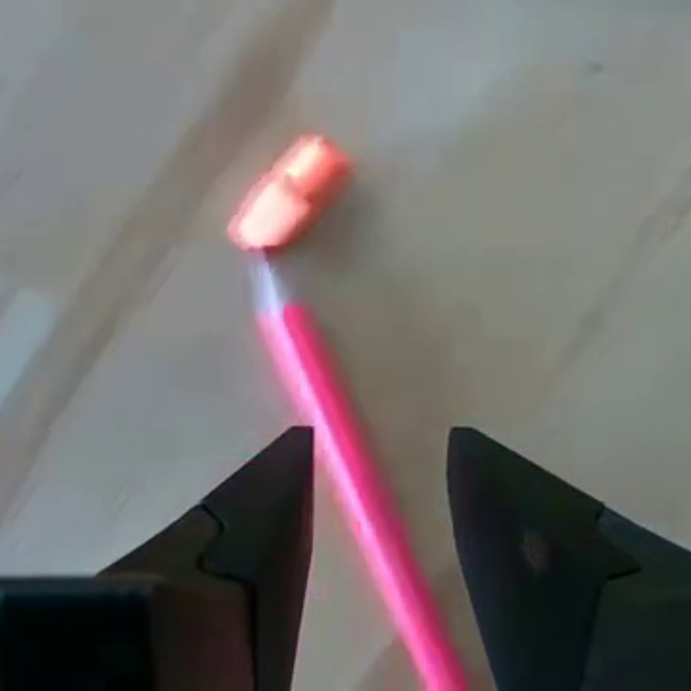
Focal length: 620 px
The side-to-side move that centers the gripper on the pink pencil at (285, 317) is 2cm to the left.
